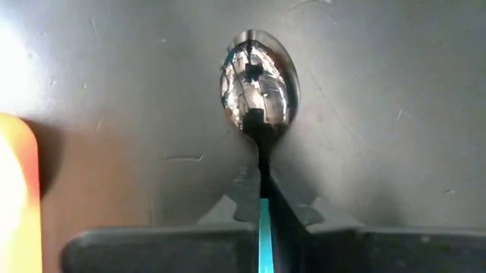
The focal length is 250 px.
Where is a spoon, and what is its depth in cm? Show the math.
Pixel: (259, 87)
Edges: (235, 123), (299, 96)
Span in pixels = √((299 - 235)² + (123 - 96)²) = 69 px
Real span ≈ 3.0 cm
Distance from the camera = focal length × real span / span in pixels = 250 × 3.0 / 69 = 10.9 cm
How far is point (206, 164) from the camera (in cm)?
10.8
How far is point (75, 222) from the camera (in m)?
0.112
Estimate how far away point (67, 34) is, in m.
0.121
